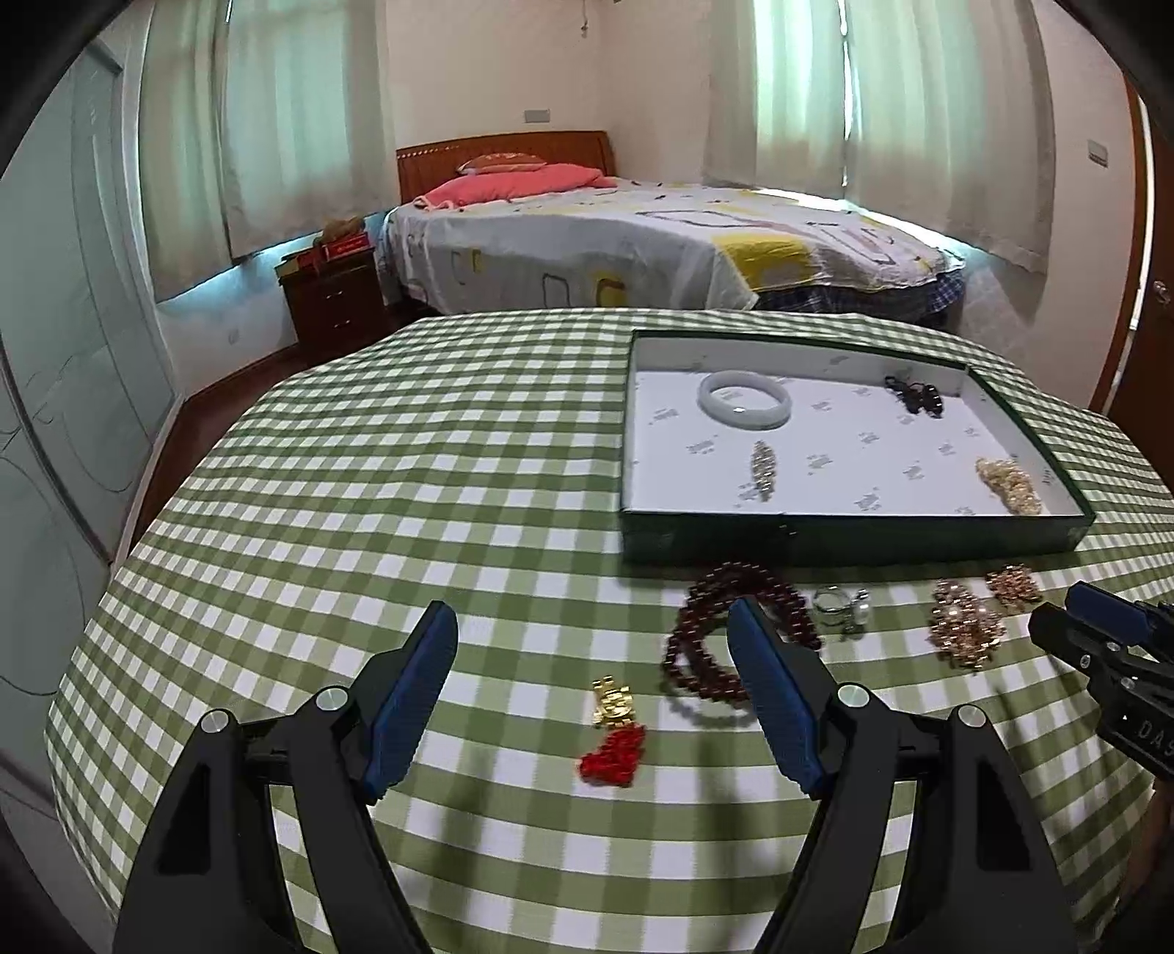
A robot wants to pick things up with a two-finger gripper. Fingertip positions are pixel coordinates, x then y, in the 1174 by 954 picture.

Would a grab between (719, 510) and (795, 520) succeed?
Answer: No

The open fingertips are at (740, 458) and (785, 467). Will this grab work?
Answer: Yes

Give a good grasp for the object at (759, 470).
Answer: [[739, 464], [786, 470]]

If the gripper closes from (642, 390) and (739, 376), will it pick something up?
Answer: No

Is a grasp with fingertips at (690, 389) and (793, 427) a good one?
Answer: Yes

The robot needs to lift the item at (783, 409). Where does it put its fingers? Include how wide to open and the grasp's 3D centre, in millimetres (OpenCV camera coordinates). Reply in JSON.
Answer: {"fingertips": [[685, 392], [803, 413]], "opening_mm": 90, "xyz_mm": [109, -65, 310]}

